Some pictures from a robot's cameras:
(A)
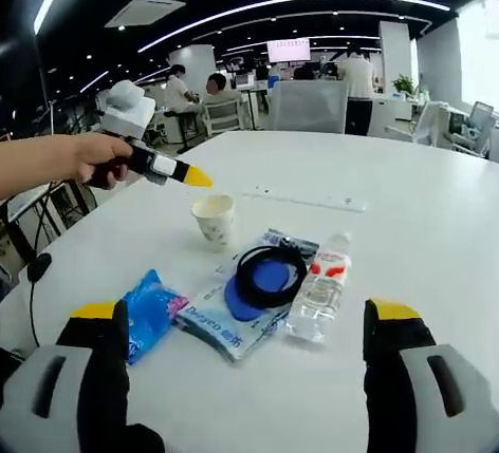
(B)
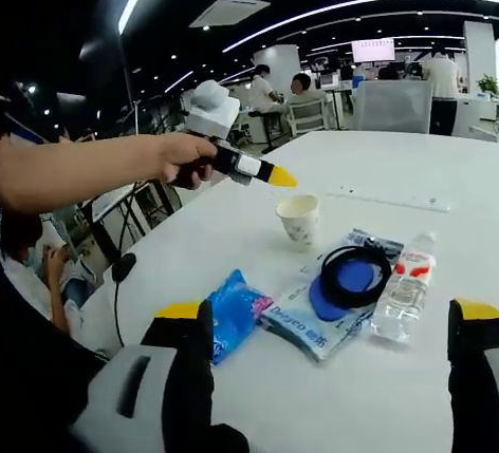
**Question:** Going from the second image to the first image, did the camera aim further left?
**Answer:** No.

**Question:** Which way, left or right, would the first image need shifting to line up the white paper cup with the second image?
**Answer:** Right.

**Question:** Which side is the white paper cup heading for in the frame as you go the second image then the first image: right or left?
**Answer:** Left.

